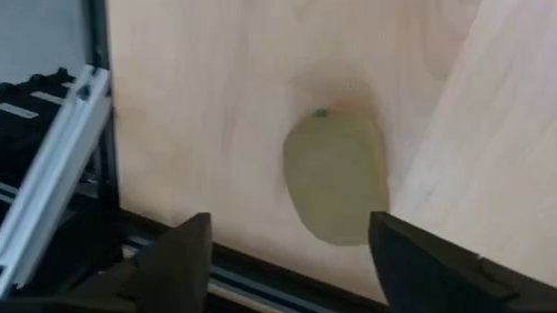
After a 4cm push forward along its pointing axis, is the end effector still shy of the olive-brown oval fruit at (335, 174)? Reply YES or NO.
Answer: YES
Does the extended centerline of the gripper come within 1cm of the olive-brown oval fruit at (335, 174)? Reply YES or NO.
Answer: NO
